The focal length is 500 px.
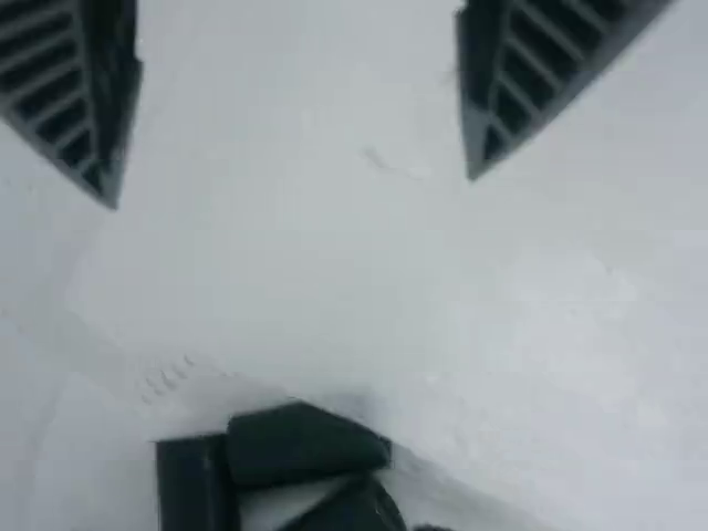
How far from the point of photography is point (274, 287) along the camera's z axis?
0.776ft

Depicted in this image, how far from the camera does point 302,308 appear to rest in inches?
9.35

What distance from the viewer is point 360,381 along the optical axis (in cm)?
24.1

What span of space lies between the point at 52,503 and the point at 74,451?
2.9cm

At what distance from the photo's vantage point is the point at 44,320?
234 mm

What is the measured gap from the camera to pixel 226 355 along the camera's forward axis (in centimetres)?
23.9

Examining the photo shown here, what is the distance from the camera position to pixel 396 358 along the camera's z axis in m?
0.24

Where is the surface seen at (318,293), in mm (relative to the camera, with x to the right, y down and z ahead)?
(-24, 13, 237)

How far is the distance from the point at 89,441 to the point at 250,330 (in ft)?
0.31

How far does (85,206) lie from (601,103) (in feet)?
0.80

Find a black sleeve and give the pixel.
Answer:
[293, 448]

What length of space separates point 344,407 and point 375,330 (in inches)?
1.59

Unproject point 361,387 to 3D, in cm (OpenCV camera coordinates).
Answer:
(-0.3, 5.9, 24.1)

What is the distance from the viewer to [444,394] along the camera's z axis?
242 millimetres

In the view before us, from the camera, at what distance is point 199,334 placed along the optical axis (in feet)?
0.78
